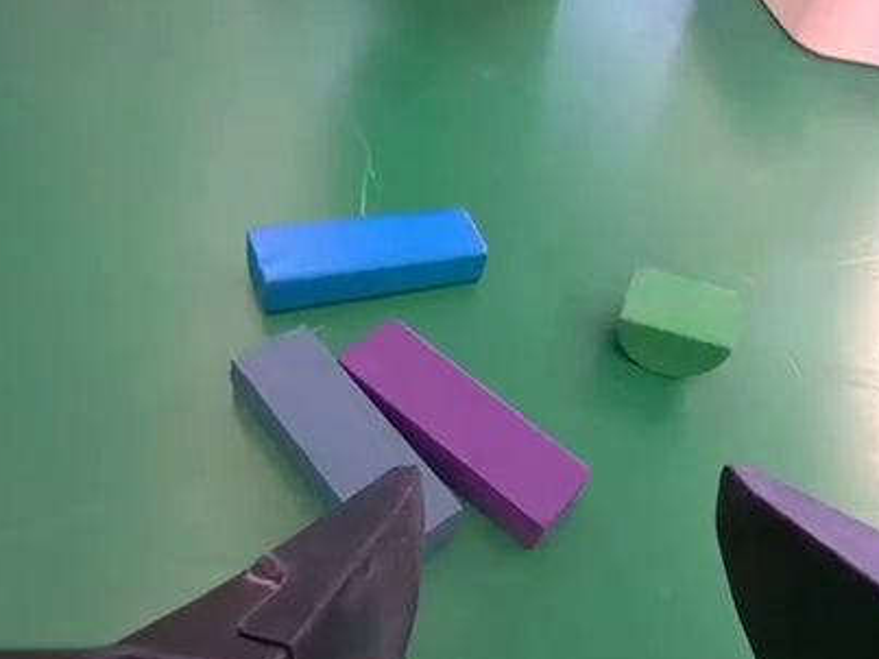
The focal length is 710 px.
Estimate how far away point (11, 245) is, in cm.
21.5
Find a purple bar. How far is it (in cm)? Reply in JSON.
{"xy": [461, 430], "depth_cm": 19.5}
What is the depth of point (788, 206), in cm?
34.2
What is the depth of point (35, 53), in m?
0.274
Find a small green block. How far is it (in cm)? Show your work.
Position in the image: (675, 321)
Edges: (621, 310), (734, 344)
Size in the image = sqrt((734 - 621)^2 + (344 - 310)^2) = 118 px
Actual size: about 3.9 cm
Depth = focal length * actual size / size in the image = 710 * 3.9 / 118 = 23.5 cm
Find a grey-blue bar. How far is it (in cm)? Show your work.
Position in the image: (326, 422)
Edges: (308, 476), (381, 414)
Size in the image = sqrt((381 - 308)^2 + (476 - 414)^2) = 96 px
Actual size: about 2.5 cm
Depth = focal length * actual size / size in the image = 710 * 2.5 / 96 = 18.5 cm
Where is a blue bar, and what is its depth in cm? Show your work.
Position in the image: (367, 252)
Edges: (251, 273), (482, 237)
Size in the image = sqrt((482 - 251)^2 + (273 - 237)^2) = 234 px
Actual size: about 7.7 cm
Depth = focal length * actual size / size in the image = 710 * 7.7 / 234 = 23.4 cm
